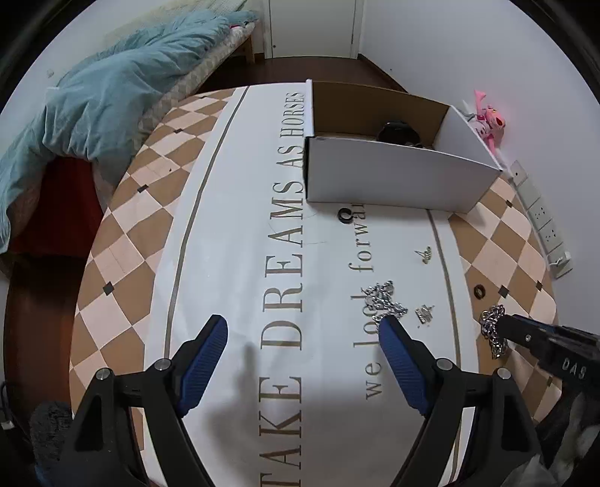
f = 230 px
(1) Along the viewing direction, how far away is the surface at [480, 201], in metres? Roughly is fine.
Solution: roughly 0.21 metres
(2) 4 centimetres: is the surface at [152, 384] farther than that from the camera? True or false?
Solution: true
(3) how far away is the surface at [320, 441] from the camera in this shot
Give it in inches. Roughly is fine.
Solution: roughly 5 inches
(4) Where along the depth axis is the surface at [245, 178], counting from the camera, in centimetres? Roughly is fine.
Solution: roughly 21 centimetres
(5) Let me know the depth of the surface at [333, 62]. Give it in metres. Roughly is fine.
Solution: roughly 1.55 metres
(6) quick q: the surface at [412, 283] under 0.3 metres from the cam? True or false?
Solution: true
